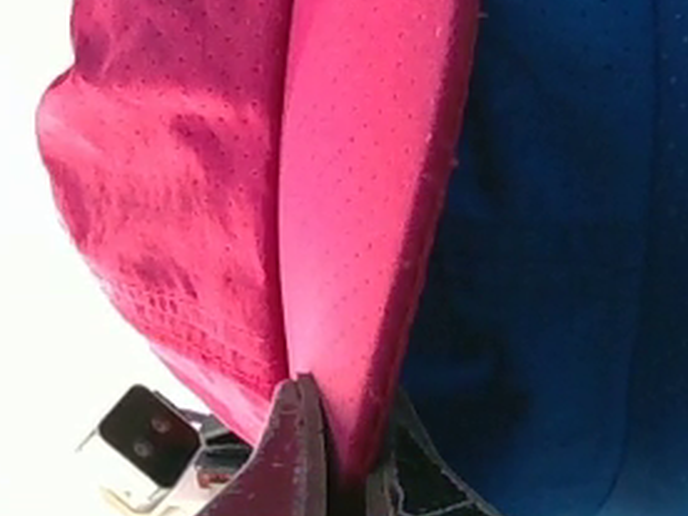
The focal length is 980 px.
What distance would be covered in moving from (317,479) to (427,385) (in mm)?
76

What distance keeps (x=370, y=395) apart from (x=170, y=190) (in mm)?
84

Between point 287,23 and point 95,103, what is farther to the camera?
point 95,103

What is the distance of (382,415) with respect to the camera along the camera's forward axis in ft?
0.38

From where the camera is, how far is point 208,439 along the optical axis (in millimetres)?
399

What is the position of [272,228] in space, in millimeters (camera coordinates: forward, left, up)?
(173, 12, 5)

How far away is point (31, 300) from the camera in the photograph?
1.07m

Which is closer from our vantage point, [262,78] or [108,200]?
[262,78]

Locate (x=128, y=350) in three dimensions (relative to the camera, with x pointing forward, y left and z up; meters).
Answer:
(1.026, 0.226, -0.098)

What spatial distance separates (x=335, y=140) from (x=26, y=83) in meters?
0.96

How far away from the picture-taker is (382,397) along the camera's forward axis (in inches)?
4.93

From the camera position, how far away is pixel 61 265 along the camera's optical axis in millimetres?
1049

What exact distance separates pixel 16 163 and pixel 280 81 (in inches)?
37.38

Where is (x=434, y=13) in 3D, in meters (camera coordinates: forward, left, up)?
(0.137, -0.013, 0.034)

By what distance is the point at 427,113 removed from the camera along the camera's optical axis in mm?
132

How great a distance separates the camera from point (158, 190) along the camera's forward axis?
199 millimetres

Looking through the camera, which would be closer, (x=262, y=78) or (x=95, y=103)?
(x=262, y=78)

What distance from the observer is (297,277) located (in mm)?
160

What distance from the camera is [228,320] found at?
18.3 centimetres

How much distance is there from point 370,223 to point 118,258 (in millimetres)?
89

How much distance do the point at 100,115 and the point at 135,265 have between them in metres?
0.03
